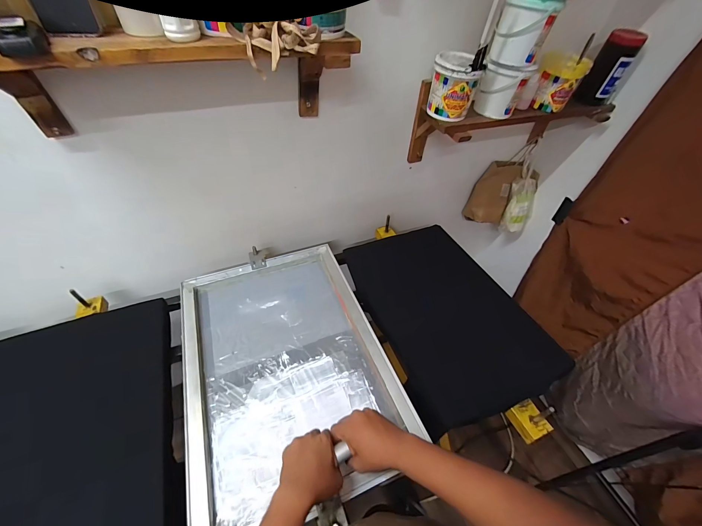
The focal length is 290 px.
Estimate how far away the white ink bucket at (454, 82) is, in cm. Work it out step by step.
Endpoints: (461, 51), (449, 122)
Physical span ≈ 18.3 cm
Span in the image = √((461 - 449)² + (122 - 51)²) = 72 px
Distance from the camera = focal length × physical span / span in the image = 290 × 18.3 / 72 = 73.7 cm
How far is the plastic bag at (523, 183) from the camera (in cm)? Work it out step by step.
Endpoints: (538, 138), (511, 232)
Physical span ≈ 41.2 cm
Span in the image = √((538 - 511)² + (232 - 138)²) = 98 px
Distance from the camera = focal length × physical span / span in the image = 290 × 41.2 / 98 = 121.9 cm
